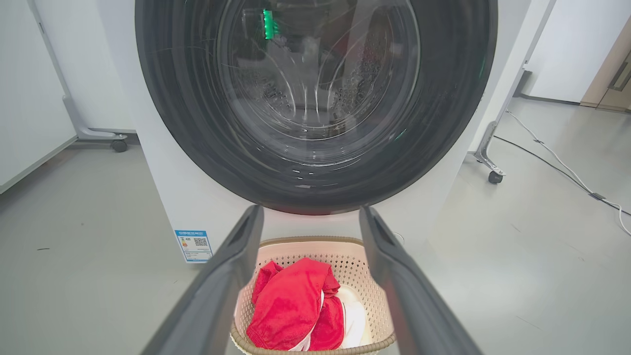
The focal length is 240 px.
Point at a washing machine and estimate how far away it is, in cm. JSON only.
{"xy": [228, 78], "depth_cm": 35.3}
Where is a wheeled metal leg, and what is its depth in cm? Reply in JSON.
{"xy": [480, 158], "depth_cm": 114.6}
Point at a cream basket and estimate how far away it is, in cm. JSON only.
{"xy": [336, 250], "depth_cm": 51.2}
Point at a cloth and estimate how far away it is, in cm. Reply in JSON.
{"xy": [298, 312], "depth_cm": 39.9}
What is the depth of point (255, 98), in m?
0.38
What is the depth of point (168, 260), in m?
0.55
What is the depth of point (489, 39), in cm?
30.0
